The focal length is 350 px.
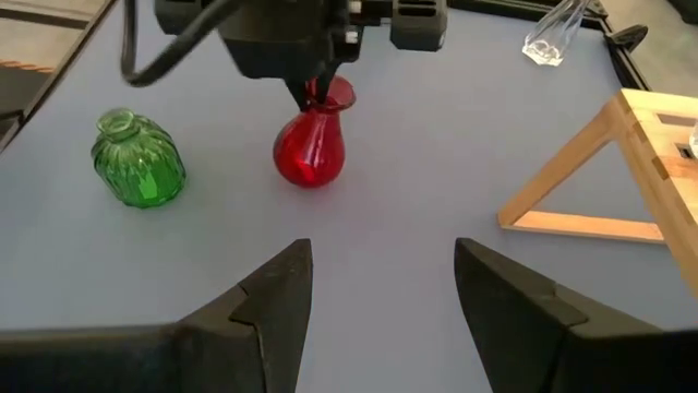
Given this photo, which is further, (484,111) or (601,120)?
(484,111)

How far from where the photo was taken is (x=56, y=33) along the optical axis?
1.63m

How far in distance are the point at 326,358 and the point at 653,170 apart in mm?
248

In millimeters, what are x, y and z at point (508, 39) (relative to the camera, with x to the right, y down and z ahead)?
(249, -239, 544)

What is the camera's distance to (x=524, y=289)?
7.1cm

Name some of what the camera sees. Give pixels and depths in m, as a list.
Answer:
- counter [414, 241]: 0.337 m
- green ribbed vase [137, 159]: 0.281 m
- red vase [311, 147]: 0.295 m

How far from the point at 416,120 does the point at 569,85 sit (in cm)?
25.9

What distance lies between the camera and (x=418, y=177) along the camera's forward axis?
379 millimetres

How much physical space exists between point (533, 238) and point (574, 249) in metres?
0.04

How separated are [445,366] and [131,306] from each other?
25.2 cm

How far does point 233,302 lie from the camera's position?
2.60 inches

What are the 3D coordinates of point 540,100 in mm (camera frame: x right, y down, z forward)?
(260, -126, 475)

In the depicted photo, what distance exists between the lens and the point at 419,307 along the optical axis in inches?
11.98

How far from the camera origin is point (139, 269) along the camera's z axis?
290 millimetres

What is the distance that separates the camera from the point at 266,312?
0.206 ft

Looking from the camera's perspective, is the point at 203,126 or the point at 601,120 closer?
the point at 601,120

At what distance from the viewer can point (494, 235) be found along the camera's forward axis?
353 millimetres

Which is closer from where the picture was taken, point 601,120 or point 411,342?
point 601,120
